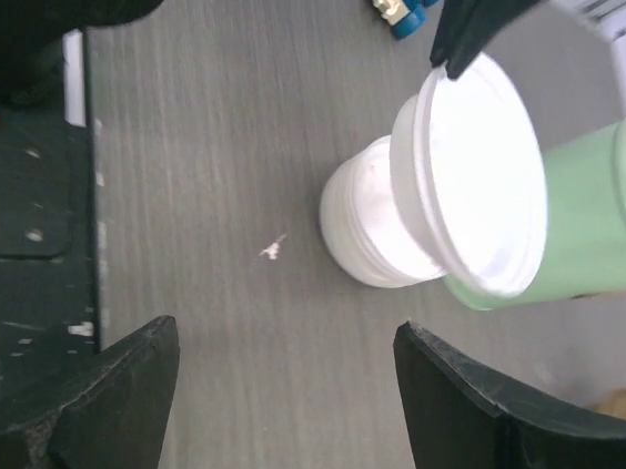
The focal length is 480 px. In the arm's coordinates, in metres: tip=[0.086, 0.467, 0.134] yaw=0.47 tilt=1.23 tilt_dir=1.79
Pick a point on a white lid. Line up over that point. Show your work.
White lid: at (465, 157)
Spot straight below the gripper: (155, 360)
Gap right in the picture ≈ 0.063 m
Gap up in the picture ≈ 0.067 m
Picture right, in the arm's axes = (cos(yaw), sin(yaw)) = (cos(0.47), sin(0.47)) = (0.892, 0.453)
Picture up, in the arm's axes = (-sin(yaw), cos(yaw)) = (-0.453, 0.892)
Move = gap right · picture right + gap up · picture up = 0.063 · (0.892, 0.453) + 0.067 · (-0.453, 0.892) = (0.026, 0.088) m
Goal = tip + move = (0.086, 0.467) + (0.026, 0.088) = (0.112, 0.555) m
Length of the move = √(0.026² + 0.088²) = 0.092 m
Lined up already (within 0.02 m)? 0.092 ≥ 0.02, so no
